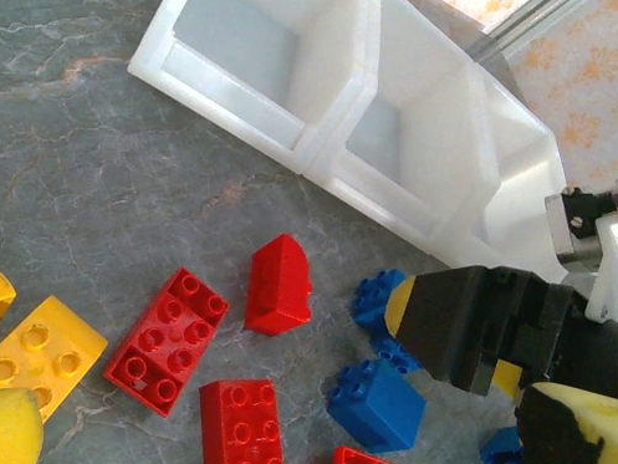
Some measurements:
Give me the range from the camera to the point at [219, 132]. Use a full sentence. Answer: The point at [219, 132] is at a depth of 315 mm.
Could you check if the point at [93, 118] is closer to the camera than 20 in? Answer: Yep.
